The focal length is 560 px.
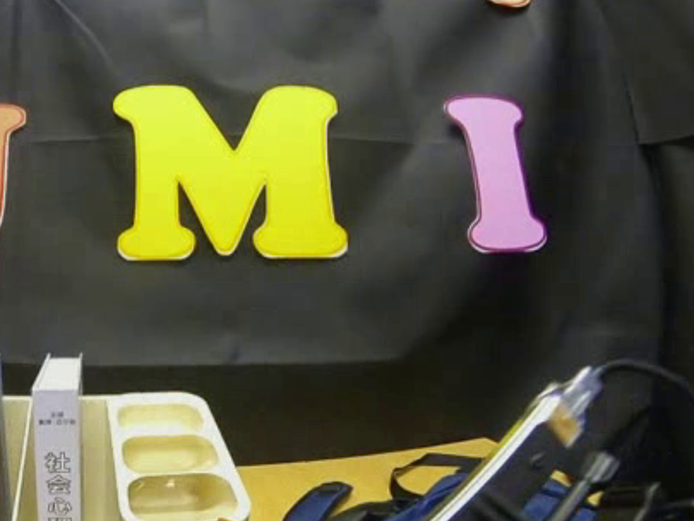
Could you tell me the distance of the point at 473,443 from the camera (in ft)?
3.061

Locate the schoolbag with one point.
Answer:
(335, 515)

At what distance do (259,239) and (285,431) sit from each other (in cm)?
33.7

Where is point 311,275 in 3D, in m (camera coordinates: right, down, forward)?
(-0.056, 0.025, 0.842)

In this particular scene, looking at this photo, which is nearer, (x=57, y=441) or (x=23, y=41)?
(x=57, y=441)

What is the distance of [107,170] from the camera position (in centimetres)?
74.1

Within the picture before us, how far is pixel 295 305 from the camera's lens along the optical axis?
0.827 metres

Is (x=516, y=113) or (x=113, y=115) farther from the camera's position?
(x=516, y=113)

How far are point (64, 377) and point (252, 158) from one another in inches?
21.81

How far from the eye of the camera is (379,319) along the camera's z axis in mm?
870

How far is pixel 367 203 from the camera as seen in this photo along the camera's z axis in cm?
88.6

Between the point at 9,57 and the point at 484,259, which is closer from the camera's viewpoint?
the point at 9,57

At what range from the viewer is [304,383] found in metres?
0.824

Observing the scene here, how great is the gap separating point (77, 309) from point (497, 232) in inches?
27.77

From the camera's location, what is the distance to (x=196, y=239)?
2.568 feet

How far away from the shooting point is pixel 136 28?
783 mm

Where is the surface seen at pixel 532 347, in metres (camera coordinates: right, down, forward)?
(0.366, 0.164, 0.980)

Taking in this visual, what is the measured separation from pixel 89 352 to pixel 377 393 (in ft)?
1.530
